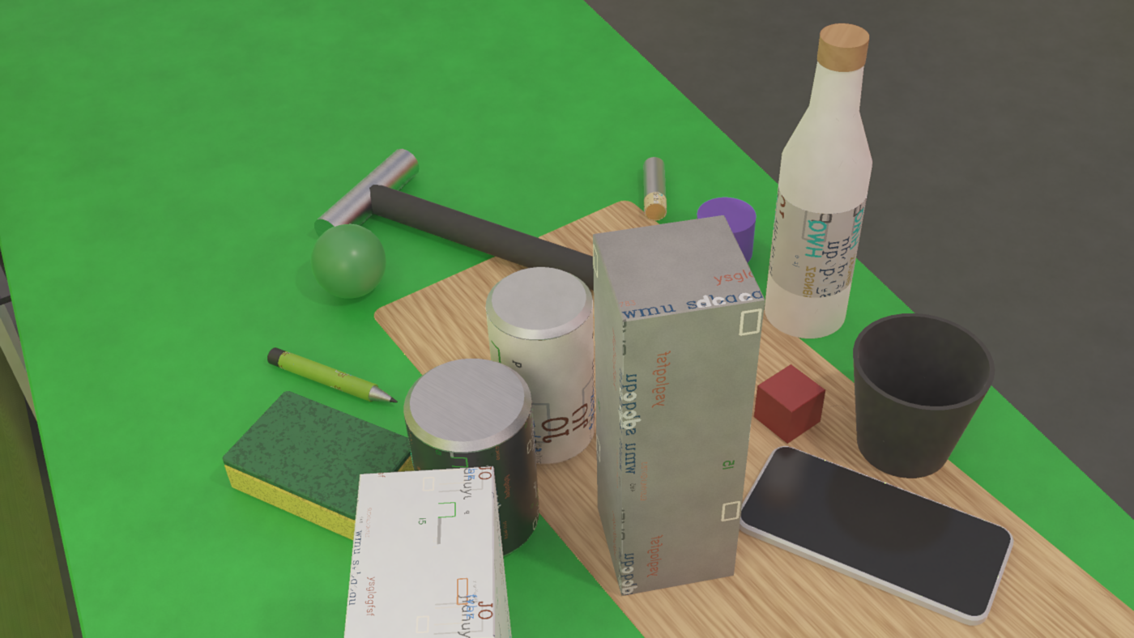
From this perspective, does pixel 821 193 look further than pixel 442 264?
No

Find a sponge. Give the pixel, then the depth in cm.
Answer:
(313,460), 76.3 cm

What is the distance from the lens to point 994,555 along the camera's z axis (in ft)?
2.36

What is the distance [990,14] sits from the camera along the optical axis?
101.10 inches

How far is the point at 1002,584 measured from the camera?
0.71 meters

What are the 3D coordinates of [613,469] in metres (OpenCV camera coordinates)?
(0.026, 0.084, 0.667)

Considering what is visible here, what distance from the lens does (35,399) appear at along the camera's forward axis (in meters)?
0.85

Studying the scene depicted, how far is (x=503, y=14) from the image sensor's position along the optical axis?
4.094ft

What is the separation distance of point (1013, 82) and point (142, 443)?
6.626ft

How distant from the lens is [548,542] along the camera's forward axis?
747 mm

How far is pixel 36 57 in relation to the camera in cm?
120.9

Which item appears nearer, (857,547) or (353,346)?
(857,547)

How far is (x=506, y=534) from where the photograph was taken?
722 mm

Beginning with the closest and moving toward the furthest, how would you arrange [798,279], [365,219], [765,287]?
[798,279]
[765,287]
[365,219]

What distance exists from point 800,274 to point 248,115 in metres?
0.56

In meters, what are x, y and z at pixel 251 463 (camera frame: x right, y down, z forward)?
(-0.202, 0.092, 0.763)

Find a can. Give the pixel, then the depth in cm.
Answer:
[548,354], 72.0 cm

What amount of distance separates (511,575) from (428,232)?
34.2 centimetres

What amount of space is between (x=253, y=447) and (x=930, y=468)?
437mm
